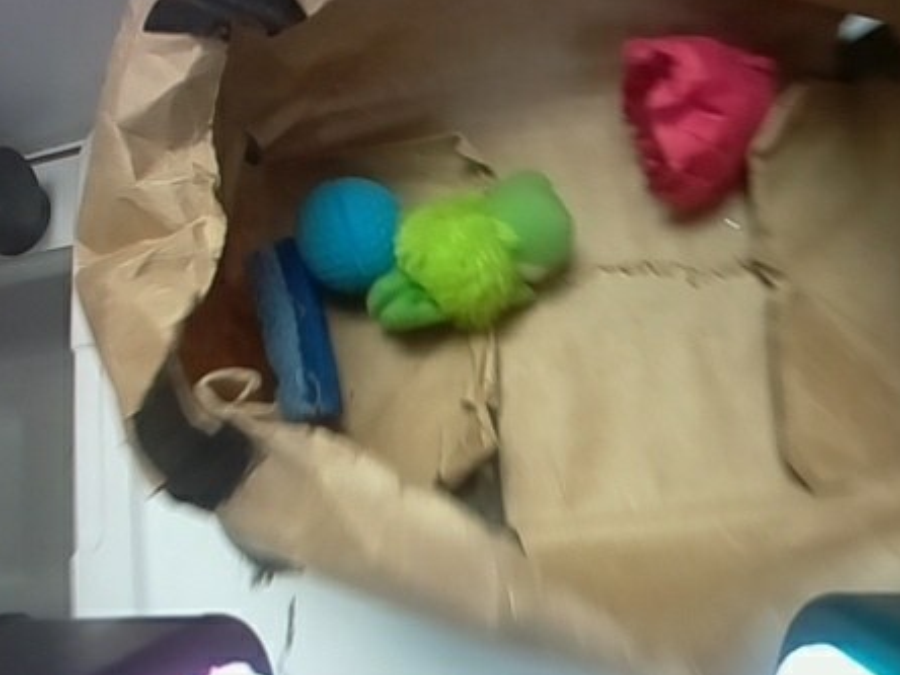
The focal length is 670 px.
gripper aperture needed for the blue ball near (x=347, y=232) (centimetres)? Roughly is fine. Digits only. 3
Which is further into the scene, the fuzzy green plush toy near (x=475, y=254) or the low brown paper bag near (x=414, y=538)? fuzzy green plush toy
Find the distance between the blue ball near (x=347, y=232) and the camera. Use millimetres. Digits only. 226
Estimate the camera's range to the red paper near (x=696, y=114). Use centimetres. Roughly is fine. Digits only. 22
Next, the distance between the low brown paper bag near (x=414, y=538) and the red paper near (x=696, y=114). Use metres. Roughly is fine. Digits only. 0.17
